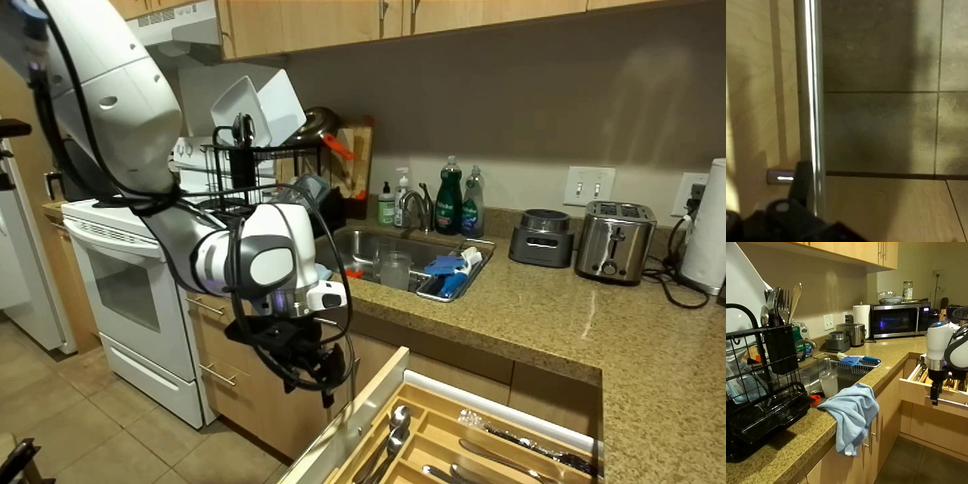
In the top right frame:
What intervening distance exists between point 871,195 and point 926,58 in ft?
1.272

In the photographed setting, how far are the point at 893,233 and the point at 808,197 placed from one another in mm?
540

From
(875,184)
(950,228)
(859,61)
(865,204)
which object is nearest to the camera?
(950,228)

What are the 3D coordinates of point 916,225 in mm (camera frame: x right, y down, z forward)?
(134, 201, 653)

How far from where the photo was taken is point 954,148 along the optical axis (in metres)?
0.948

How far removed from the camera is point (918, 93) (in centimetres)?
92.8

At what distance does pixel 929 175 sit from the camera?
0.974 meters

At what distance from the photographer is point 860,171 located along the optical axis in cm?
99.9

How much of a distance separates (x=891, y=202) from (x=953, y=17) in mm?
486

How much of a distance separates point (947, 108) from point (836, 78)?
1.024 ft

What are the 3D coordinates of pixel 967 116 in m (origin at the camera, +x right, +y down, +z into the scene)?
(0.322, -0.011, 0.925)

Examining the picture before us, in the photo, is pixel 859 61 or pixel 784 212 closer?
pixel 784 212

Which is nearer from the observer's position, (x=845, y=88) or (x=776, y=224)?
(x=776, y=224)

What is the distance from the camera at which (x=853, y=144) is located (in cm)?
98.3

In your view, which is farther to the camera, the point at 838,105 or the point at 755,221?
the point at 838,105

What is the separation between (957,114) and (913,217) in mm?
364

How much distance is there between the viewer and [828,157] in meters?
1.002

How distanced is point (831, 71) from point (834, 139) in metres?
0.195

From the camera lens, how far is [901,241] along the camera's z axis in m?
0.602

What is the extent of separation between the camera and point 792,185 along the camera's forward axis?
0.427ft

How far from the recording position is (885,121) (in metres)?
0.955

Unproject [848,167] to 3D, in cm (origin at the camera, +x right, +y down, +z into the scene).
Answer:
(0.4, 13.8, 100.1)

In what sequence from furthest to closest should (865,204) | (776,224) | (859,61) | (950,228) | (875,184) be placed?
(859,61), (875,184), (865,204), (950,228), (776,224)
